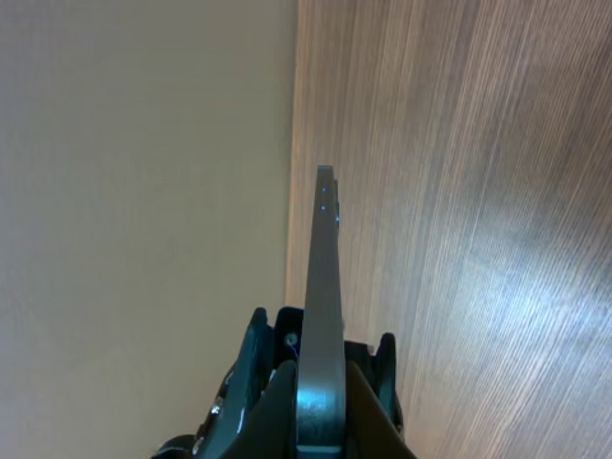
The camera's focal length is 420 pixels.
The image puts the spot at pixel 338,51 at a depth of 17.8 inches.
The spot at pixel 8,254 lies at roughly 16.6 inches from the camera.
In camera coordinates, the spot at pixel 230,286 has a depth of 24.7 inches.
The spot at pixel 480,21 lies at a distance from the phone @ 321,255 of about 11.9 inches.
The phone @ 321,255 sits 4.4 inches from the camera.
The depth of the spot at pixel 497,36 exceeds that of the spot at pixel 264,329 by 6.2 inches.
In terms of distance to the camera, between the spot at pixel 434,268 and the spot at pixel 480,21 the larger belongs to the spot at pixel 434,268.
